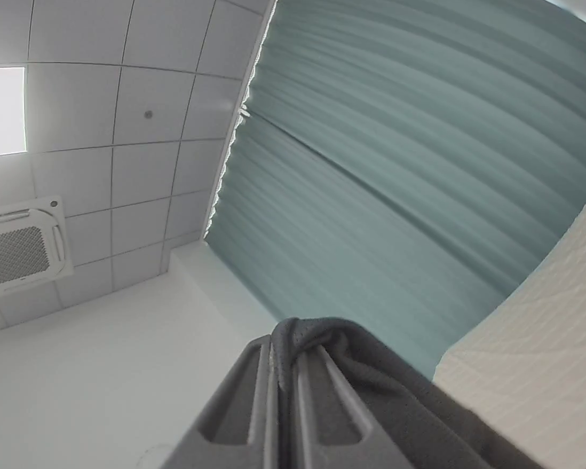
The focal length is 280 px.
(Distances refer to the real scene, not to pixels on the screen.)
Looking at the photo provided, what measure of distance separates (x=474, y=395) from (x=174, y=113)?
2546mm

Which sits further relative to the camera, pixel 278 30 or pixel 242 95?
pixel 242 95

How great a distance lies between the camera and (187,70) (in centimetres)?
179.9

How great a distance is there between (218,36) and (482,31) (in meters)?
1.86

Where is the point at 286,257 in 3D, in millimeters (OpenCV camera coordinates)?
(-61, 215, 2610)

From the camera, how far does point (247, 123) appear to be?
8.024 ft

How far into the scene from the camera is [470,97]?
4.429 ft

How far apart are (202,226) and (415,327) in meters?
2.51

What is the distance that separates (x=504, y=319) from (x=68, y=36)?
2.77m

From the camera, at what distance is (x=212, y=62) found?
1909mm

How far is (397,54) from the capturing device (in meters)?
1.51

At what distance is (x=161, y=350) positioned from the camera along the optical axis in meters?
2.52

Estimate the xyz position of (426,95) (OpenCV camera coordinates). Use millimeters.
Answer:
(846, -834, 1500)

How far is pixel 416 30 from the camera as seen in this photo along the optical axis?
4.535 ft

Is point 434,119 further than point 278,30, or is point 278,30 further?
point 278,30

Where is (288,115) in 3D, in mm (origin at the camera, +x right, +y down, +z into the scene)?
(-30, -977, 2158)

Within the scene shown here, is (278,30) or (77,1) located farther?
(278,30)

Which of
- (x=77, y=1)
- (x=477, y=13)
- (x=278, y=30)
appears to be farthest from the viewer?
(x=278, y=30)

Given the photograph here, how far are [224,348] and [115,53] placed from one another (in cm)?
279.3

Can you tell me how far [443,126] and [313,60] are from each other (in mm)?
1093

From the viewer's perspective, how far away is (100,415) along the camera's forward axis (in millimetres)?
1857

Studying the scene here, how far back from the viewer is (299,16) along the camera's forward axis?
1793mm

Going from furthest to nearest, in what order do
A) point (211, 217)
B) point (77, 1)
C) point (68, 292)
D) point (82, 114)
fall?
point (211, 217), point (68, 292), point (82, 114), point (77, 1)
